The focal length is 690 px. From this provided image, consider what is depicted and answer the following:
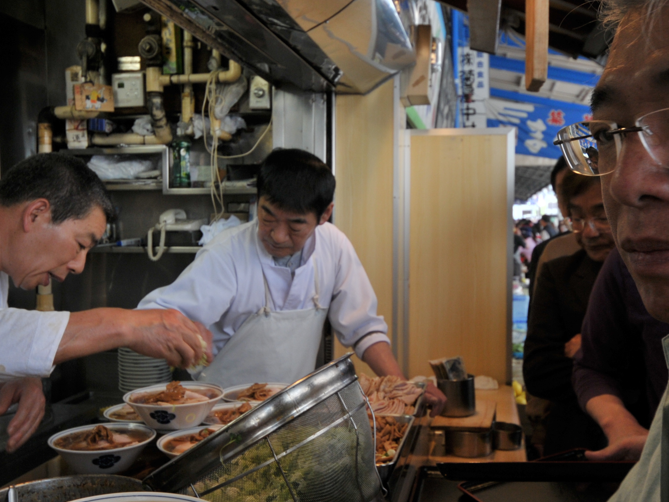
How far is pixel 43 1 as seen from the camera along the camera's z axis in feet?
18.7

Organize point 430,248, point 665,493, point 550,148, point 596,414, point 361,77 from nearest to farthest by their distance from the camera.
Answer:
point 665,493 < point 596,414 < point 361,77 < point 430,248 < point 550,148

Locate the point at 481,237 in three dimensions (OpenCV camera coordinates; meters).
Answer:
(1.13, -0.11, 5.32)

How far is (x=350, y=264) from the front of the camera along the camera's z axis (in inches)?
168

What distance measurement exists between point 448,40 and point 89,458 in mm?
8508

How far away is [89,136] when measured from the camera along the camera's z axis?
572 centimetres

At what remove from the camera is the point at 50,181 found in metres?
2.48

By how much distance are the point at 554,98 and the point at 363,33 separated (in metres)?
10.6

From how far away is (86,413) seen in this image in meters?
5.67

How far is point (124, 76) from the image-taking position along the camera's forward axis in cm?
543

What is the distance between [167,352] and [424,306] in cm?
339

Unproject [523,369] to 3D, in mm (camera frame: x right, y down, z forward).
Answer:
(995, 626, 3679)

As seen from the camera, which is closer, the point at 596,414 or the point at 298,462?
the point at 298,462

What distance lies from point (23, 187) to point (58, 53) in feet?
12.7

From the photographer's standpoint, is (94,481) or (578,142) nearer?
(578,142)

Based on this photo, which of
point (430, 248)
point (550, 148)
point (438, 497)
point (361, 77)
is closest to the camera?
point (438, 497)

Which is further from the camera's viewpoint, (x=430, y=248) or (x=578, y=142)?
(x=430, y=248)

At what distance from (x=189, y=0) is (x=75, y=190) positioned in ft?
2.73

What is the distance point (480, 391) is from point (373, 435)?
315 centimetres

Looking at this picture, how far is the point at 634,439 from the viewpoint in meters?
2.26

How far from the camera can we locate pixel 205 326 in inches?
133

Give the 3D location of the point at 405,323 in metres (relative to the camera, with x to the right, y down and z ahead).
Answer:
(0.55, 0.56, 5.34)

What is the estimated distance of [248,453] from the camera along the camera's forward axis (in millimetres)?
1281
